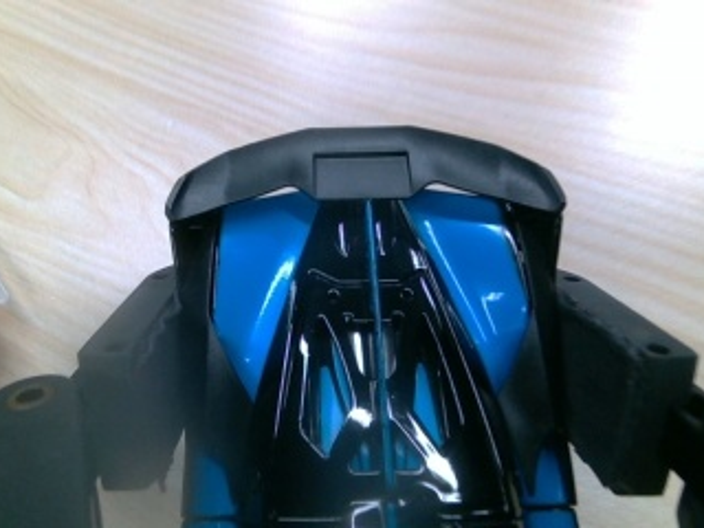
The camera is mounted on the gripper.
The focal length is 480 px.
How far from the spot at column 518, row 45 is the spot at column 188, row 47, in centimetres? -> 12.7 centimeters
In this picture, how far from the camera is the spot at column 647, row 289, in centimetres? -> 13.3 centimeters
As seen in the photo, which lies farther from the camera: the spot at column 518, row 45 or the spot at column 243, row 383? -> the spot at column 518, row 45
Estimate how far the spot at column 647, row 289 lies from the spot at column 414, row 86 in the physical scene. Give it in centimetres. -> 9.8 centimeters
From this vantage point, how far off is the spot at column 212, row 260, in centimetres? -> 7.6 centimeters
